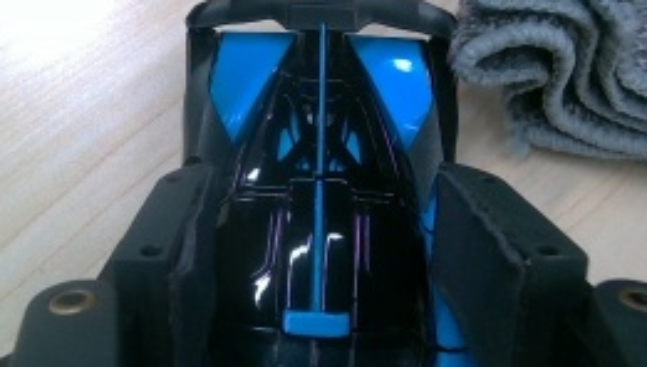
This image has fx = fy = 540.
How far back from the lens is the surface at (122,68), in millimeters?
The surface at (122,68) sits about 166 millimeters away.
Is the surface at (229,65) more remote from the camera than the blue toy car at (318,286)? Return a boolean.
true
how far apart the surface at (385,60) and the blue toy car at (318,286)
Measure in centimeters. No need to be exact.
Just about 6 centimeters.
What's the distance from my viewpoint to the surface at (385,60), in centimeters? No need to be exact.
Approximately 12 centimeters.
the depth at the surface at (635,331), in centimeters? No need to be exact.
6 centimeters from the camera.
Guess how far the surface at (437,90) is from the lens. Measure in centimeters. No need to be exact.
The camera is 12 centimeters from the surface at (437,90).
